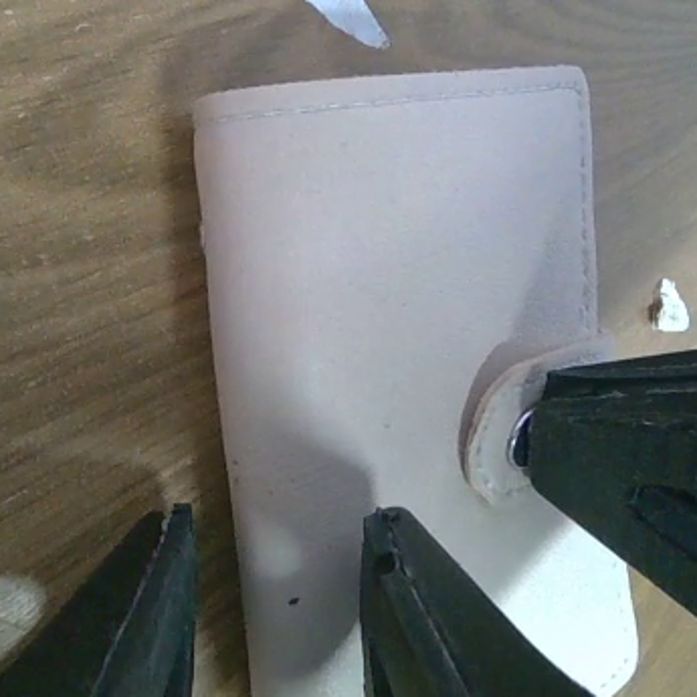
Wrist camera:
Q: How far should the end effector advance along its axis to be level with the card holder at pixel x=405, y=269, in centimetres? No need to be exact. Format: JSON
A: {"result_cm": 2}
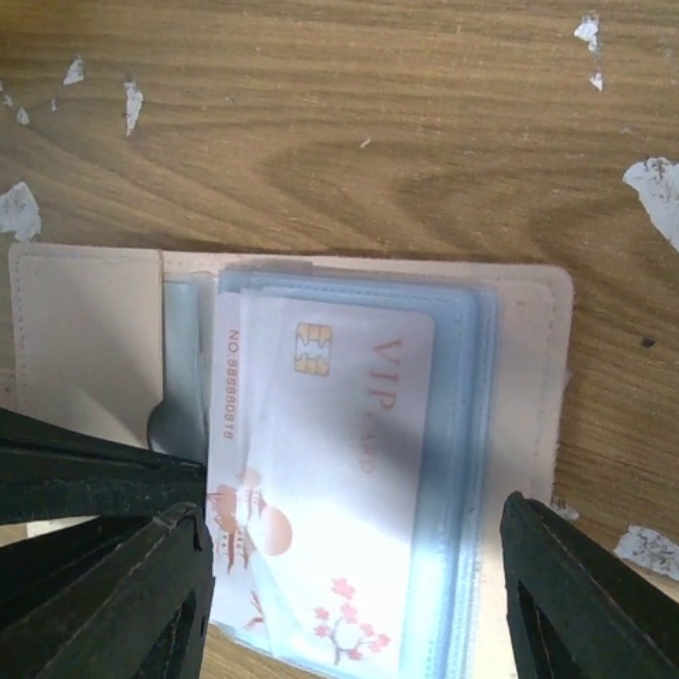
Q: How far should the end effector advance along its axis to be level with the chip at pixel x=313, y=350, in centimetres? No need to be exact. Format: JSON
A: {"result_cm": 4}
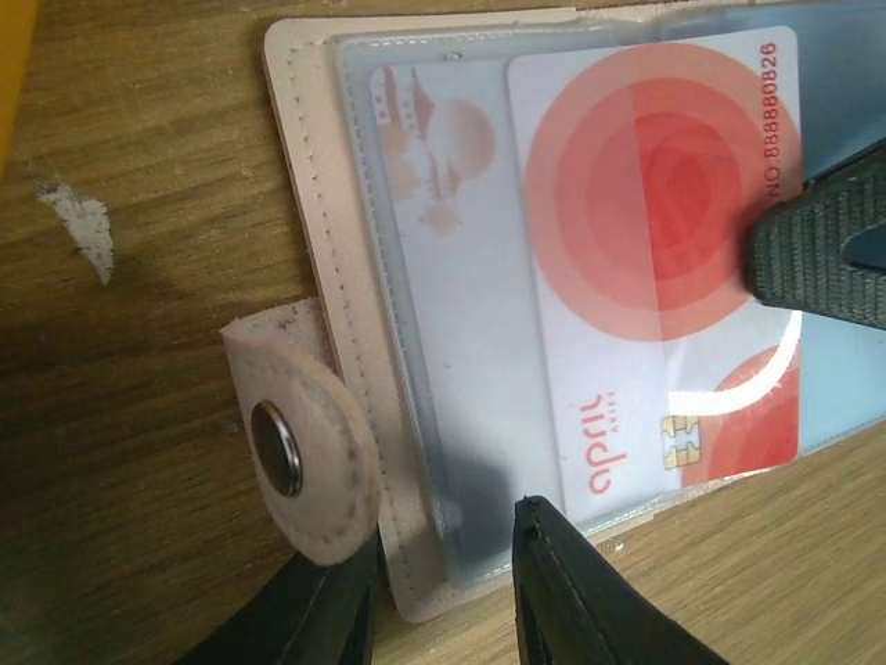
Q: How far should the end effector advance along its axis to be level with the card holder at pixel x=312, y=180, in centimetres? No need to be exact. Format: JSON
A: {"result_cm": 2}
